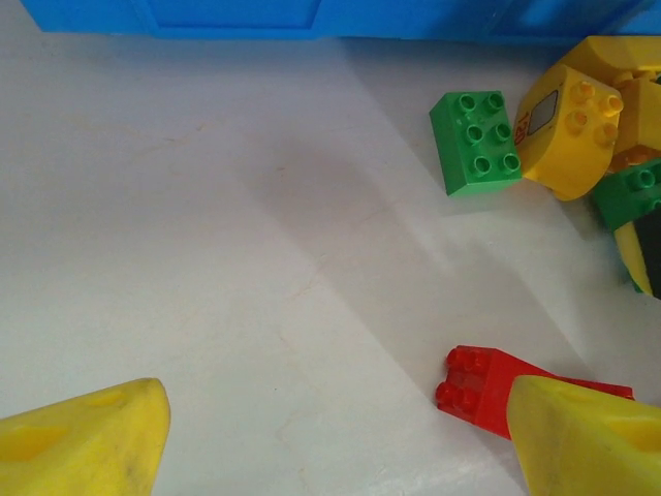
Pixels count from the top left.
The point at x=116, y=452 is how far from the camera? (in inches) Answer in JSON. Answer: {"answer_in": 2.9}
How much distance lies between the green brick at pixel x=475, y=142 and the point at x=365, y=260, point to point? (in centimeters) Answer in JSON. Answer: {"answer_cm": 7.7}
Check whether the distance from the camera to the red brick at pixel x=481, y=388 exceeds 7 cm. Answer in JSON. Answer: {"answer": true}
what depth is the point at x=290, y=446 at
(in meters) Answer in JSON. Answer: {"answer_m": 0.171}
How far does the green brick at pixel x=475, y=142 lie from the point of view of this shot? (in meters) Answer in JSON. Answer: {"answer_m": 0.191}
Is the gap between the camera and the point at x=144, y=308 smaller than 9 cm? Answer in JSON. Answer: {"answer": false}
